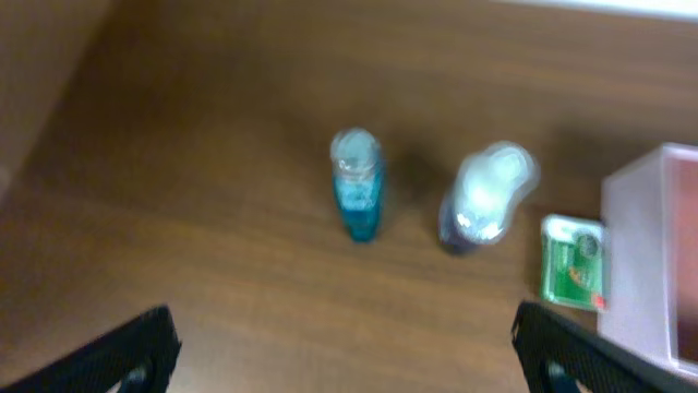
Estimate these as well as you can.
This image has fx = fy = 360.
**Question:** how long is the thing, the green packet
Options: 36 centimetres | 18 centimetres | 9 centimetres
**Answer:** 9 centimetres

